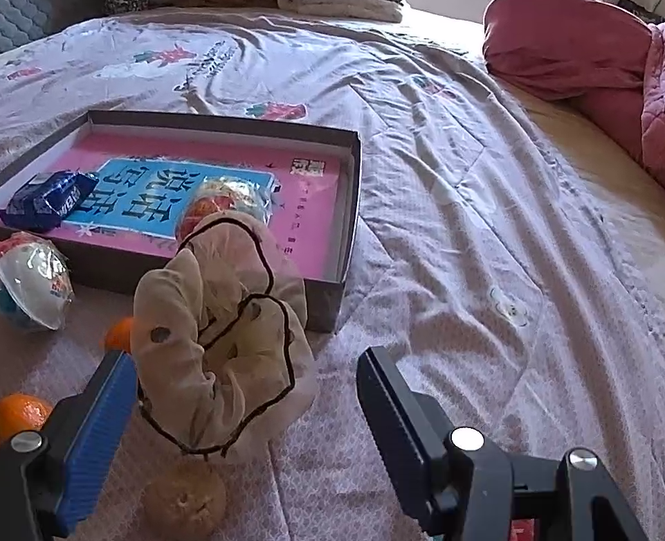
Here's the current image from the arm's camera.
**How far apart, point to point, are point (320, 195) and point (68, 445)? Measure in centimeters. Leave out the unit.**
30.2

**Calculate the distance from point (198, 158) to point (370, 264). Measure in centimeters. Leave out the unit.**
20.4

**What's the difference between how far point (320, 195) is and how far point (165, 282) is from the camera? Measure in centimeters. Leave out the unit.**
18.3

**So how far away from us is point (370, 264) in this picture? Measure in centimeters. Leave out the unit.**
29.5

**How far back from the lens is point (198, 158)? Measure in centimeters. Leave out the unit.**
38.2

